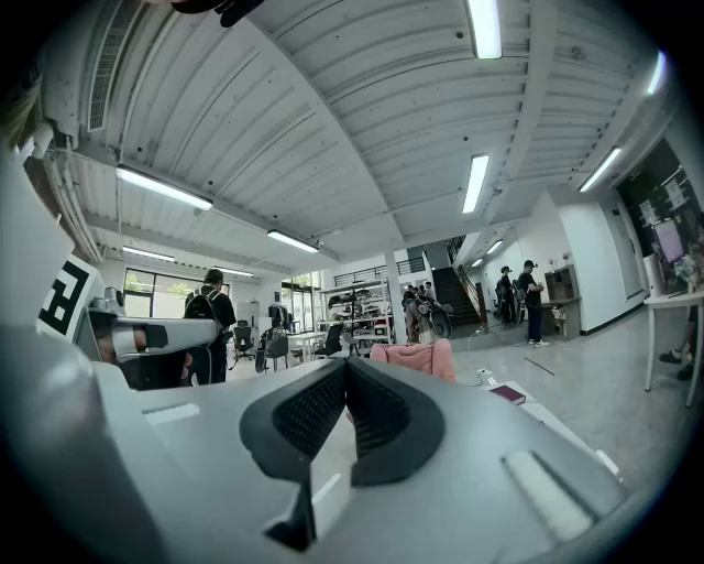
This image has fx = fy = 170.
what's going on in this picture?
it's a fisheye view from a gripper with dark jaws in a big white workspace, with several people standing around, chairs, shelves and a staircase in the background.
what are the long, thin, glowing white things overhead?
they're ceiling lights.
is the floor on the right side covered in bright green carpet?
no, the floor there is smooth and grey, not green carpet.
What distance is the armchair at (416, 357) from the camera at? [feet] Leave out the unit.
3.9
